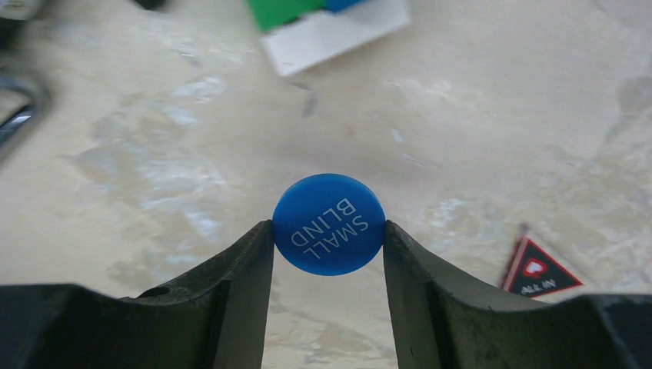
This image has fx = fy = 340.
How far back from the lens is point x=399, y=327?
Roughly 11.7 cm.
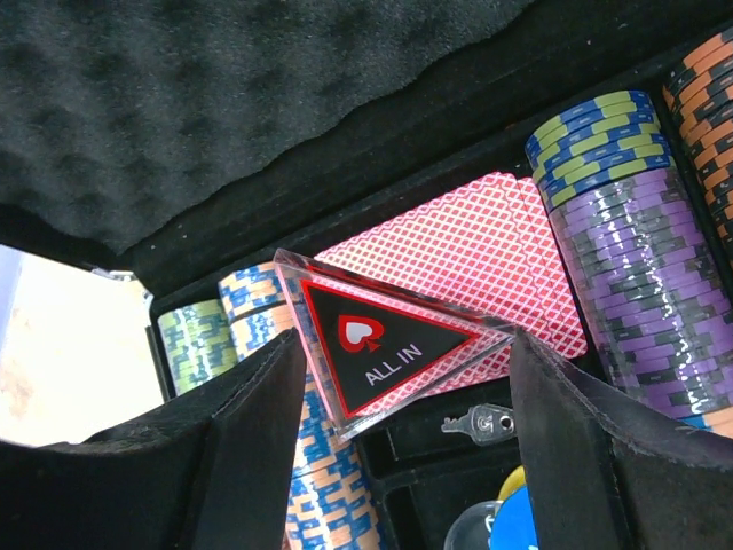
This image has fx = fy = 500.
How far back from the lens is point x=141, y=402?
Roughly 32.3 cm.
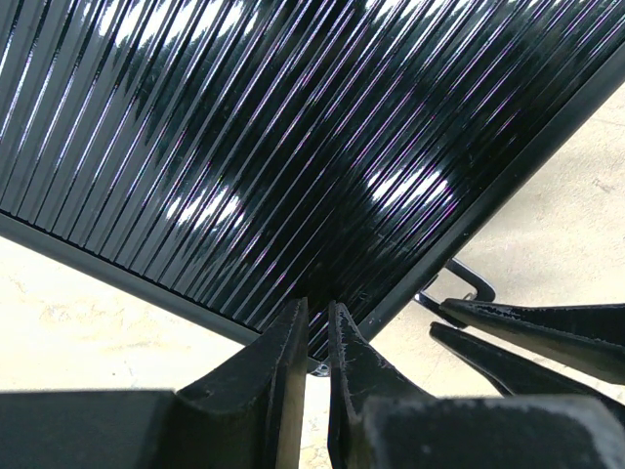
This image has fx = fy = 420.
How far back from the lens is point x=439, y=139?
Roughly 12.1 cm.
